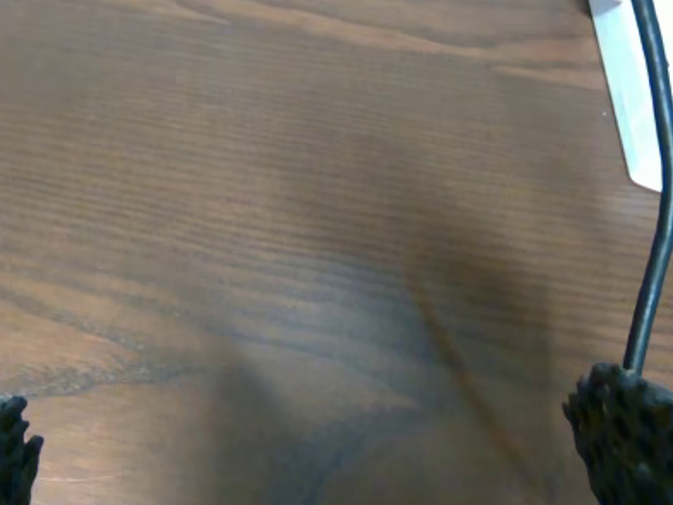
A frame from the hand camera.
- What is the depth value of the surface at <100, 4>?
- approximately 271 millimeters
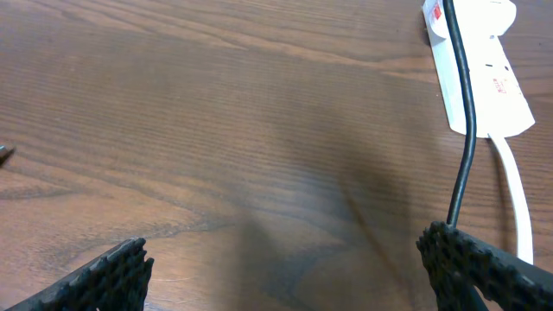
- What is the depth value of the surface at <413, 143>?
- approximately 238 millimeters
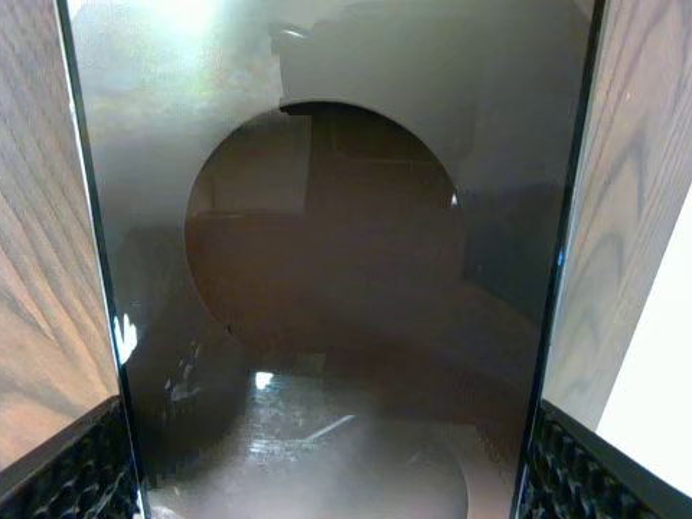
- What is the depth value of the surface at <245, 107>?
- approximately 69 millimeters
